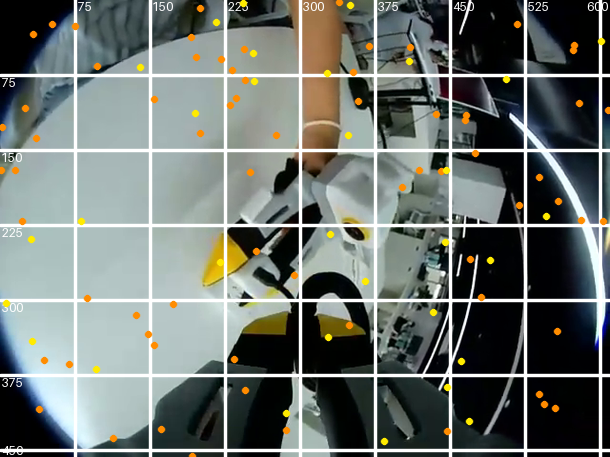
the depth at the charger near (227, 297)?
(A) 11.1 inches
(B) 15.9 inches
(A)

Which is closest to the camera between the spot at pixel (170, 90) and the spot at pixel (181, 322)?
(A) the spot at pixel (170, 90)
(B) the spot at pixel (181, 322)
(A)

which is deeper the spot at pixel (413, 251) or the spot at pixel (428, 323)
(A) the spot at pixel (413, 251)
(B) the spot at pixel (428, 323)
(B)

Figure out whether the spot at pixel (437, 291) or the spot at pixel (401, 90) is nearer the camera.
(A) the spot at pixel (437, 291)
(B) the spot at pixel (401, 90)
(B)

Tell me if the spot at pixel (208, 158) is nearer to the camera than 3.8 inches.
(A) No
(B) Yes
(A)

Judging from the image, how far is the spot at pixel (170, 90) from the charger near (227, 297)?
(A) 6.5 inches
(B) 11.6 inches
(B)

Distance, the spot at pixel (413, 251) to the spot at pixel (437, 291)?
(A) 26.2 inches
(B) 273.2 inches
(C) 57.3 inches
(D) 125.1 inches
(D)

